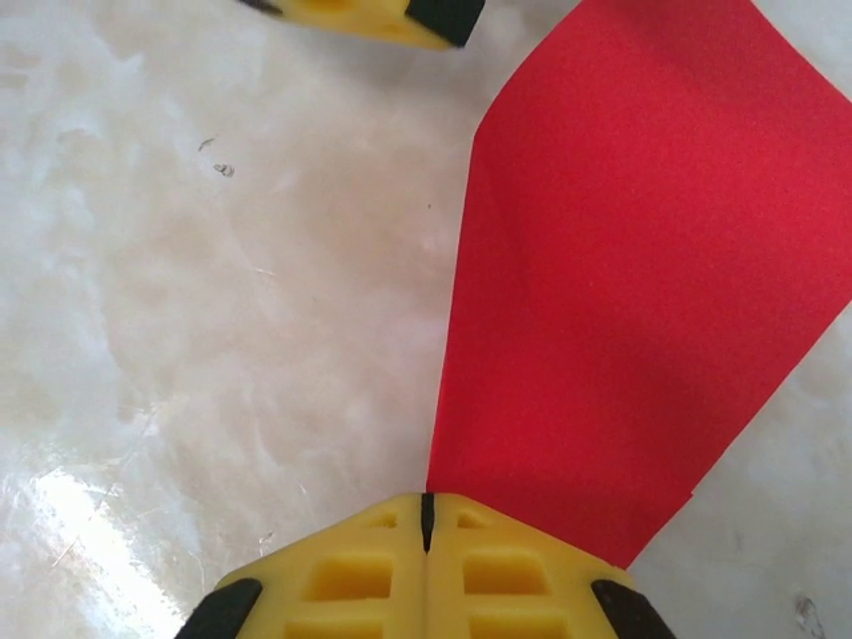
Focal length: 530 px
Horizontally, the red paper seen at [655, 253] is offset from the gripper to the right.
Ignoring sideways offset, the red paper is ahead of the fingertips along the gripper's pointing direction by 63 millimetres.
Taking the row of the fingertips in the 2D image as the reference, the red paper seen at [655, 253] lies above it.
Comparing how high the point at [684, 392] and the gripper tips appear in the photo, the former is higher.
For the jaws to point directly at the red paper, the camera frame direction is up.
